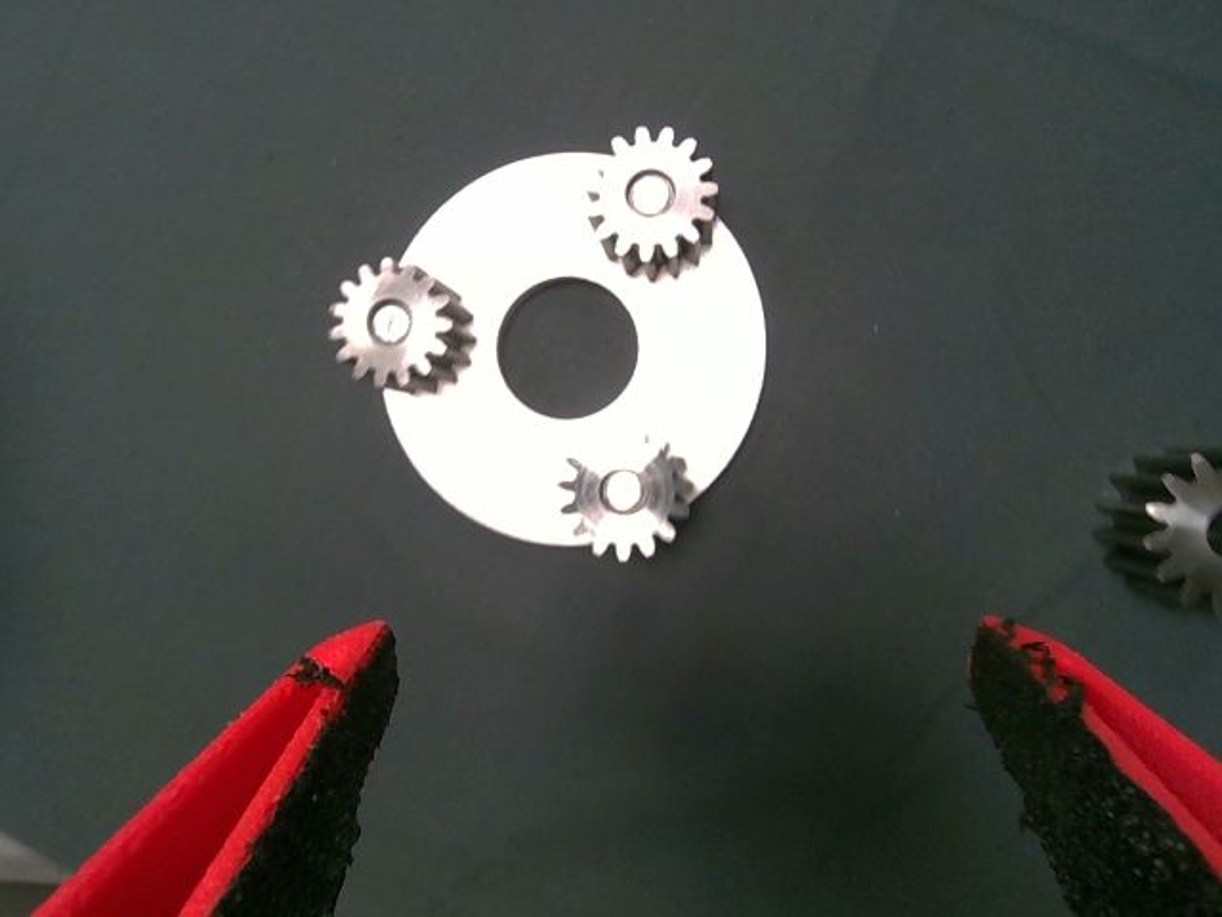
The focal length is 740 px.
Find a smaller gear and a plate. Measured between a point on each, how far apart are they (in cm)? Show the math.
Smaller gear: pixel (623, 503), depth ≈ 24.7 cm
Plate: pixel (715, 409), depth ≈ 24.4 cm
Difference across the image ≈ 4.4 cm
Depth difference = 24.7 - 24.4 = 0.3 cm
Distance = √(difference across the image² + depth difference²) = √(4.4² + 0.3²) = 4.4 cm
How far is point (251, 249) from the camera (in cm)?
26.8
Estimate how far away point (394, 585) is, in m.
0.261
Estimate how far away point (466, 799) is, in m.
0.258
